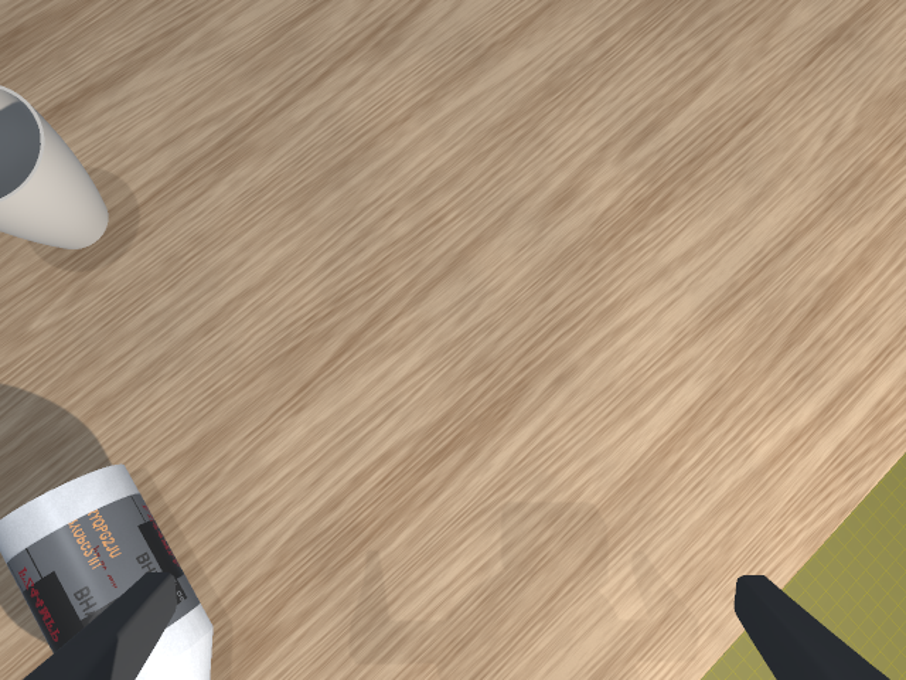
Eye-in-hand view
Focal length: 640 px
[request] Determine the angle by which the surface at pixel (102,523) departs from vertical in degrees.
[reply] 48
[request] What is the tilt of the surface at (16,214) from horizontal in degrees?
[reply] 87
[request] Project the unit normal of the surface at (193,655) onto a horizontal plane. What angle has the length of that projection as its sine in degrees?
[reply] 64
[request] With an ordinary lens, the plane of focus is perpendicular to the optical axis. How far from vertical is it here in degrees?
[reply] 79
